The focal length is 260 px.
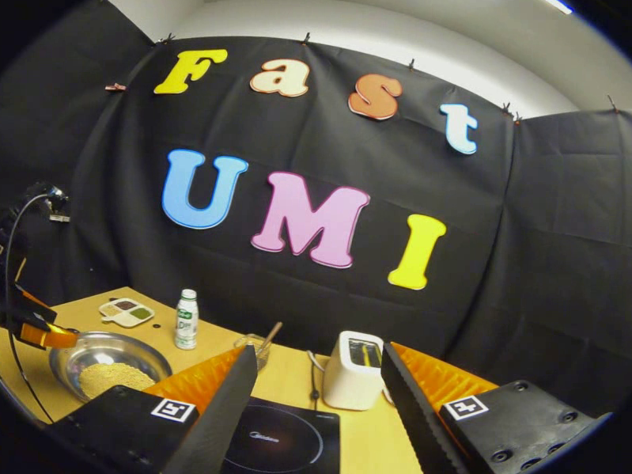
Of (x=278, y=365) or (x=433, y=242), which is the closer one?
(x=278, y=365)

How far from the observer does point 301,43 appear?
898 mm

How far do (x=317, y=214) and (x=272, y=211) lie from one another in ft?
0.546

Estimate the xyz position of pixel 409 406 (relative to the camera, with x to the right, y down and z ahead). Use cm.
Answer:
(4.1, 8.6, 8.3)

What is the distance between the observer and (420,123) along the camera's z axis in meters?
0.938

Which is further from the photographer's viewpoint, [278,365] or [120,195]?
[120,195]

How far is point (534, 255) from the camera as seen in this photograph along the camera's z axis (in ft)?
2.450

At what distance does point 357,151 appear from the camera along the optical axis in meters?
0.935

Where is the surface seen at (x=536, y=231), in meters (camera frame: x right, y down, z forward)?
(0.919, -0.022, 0.763)

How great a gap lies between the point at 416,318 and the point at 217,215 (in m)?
0.916

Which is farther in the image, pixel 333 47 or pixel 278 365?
pixel 333 47

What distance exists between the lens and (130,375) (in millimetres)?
357

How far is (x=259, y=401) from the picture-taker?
41.3 cm

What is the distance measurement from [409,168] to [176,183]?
0.922 meters

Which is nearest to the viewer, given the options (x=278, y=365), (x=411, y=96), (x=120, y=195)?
(x=278, y=365)

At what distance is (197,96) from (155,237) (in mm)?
708

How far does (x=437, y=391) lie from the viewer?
8.2 cm

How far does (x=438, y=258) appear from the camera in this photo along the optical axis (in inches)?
37.04

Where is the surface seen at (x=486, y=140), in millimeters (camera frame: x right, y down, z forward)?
(818, -524, 935)

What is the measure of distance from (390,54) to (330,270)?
131.0cm

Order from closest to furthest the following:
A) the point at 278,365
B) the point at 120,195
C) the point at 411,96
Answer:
1. the point at 278,365
2. the point at 120,195
3. the point at 411,96

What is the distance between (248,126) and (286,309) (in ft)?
2.711

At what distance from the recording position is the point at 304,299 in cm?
93.6
